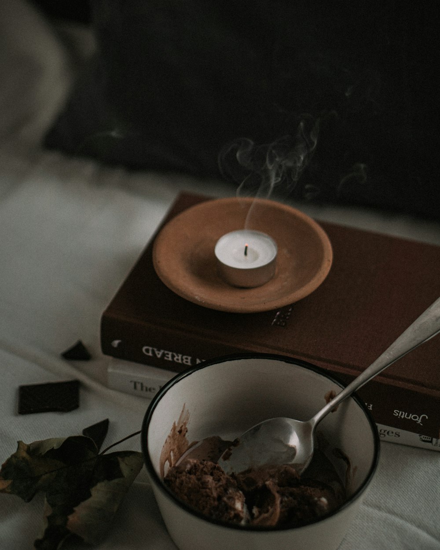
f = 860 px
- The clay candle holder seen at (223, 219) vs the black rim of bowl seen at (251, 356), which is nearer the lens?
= black rim of bowl
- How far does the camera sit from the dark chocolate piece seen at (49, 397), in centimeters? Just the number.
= 52.2
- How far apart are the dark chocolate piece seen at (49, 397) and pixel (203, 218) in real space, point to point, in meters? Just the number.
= 0.154
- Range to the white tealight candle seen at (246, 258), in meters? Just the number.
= 0.527
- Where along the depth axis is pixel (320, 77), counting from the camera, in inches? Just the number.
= 24.5
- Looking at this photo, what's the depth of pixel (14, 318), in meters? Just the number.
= 0.583
